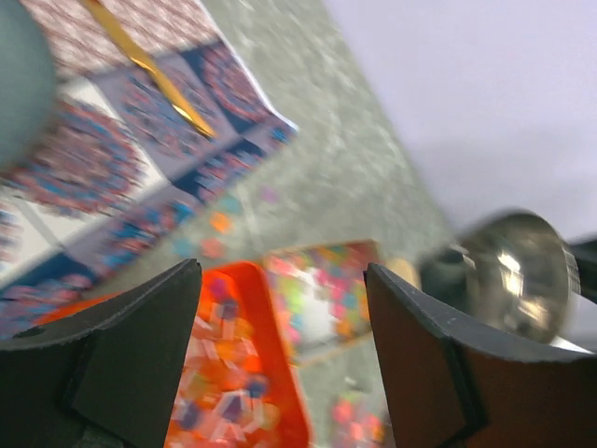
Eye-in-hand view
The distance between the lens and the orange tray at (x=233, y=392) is 34.2 centimetres.
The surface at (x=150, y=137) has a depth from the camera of 36.4 centimetres.
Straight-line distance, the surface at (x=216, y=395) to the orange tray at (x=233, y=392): 1.7 centimetres.
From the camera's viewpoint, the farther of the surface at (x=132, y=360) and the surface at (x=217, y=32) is the surface at (x=217, y=32).
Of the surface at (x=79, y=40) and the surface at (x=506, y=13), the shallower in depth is the surface at (x=79, y=40).
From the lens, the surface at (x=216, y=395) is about 33.1 centimetres away.
